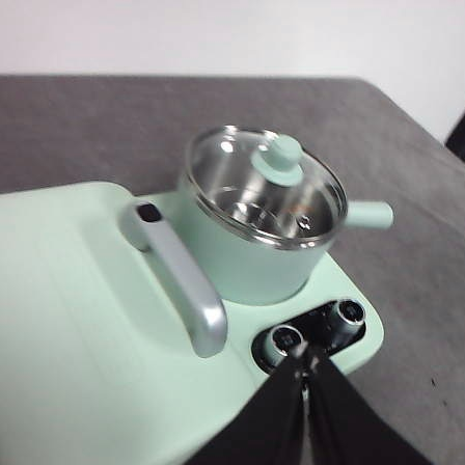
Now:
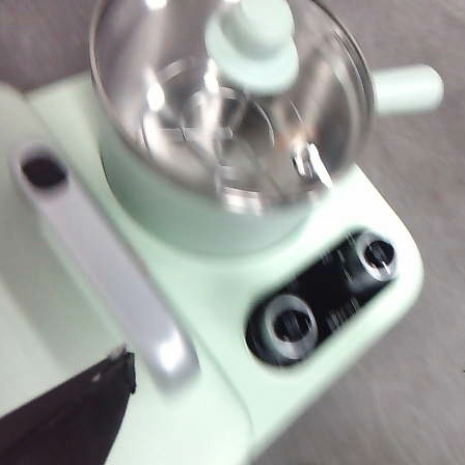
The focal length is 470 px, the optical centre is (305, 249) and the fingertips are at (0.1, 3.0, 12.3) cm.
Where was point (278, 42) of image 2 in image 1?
[293, 160]
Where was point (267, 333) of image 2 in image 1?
[268, 344]
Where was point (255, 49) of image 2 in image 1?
[281, 163]
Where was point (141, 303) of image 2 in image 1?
[199, 284]
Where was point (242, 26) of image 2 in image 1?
[275, 150]
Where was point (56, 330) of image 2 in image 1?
[136, 311]
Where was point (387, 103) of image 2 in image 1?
[356, 218]
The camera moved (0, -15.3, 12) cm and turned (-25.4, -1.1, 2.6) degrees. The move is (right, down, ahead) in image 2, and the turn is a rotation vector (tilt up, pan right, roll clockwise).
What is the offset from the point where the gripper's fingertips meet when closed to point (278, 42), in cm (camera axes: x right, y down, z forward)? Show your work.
Match in image 1: (293, 160)
Lens distortion: small
Without the rotation = (293, 160) rotated by (25.4, 1.1, -2.6) degrees = (290, -93)
Shift in y = -93 - 42 = -135 px
Pixels from centre = -93 - 249 = -342 px
Depth = (focal length * move down - pixels from centre * move ahead) / shift = (470 * (-15.3) - (-342) * 12) / (-135) = (-7191 - (-4104)) / (-135) = -3087 / (-135) = 22.9 cm
Right of the camera = (x - centre x) * depth / focal length = (278 - 305) * 22.9 / 470 = -1.3 cm
Down from the camera = (y - centre y) * depth / focal length = (42 - 249) * 22.9 / 470 = -10.1 cm
Offset = (right, down, depth) - fingertips = (-1.3, -10.1, 22.9) - (0.1, 3.0, 12.3) = (-1.4, -13.1, 10.6) cm
Between the fingers? no
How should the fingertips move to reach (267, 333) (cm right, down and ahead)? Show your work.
Match in image 1: (268, 344)
Lens distortion: small
Without the rotation = (268, 344) rotated by (25.4, 1.1, -2.6) degrees = (276, 134)
Shift in y = 134 - 333 = -199 px
Pixels from centre = 134 - 249 = -115 px
Depth = (focal length * move down - pixels from centre * move ahead) / shift = (470 * (-15.3) - (-115) * 12) / (-199) = (-7191 - (-1380)) / (-199) = -5811 / (-199) = 29.2 cm
Right of the camera = (x - centre x) * depth / focal length = (267 - 305) * 29.2 / 470 = -2.4 cm
Down from the camera = (y - centre y) * depth / focal length = (333 - 249) * 29.2 / 470 = 5.2 cm
Offset = (right, down, depth) - fingertips = (-2.4, 5.2, 29.2) - (0.1, 3.0, 12.3) = (-2.5, 2.2, 16.9) cm
Between the fingers? no
